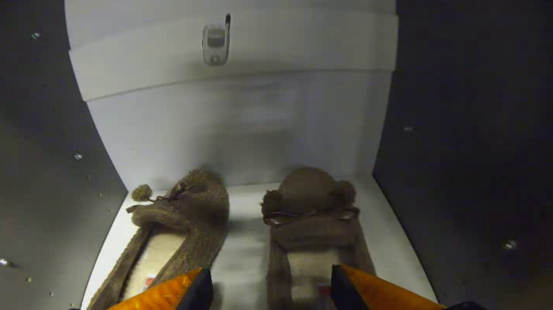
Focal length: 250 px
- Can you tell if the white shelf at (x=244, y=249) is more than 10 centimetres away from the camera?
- Yep.
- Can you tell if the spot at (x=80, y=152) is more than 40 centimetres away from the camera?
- Nope.
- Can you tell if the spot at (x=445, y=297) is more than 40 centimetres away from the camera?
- Nope.
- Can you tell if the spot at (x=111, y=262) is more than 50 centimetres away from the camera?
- Nope.
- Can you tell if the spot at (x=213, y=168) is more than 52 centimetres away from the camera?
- Nope.
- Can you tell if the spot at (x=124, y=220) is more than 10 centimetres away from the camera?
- Yep.
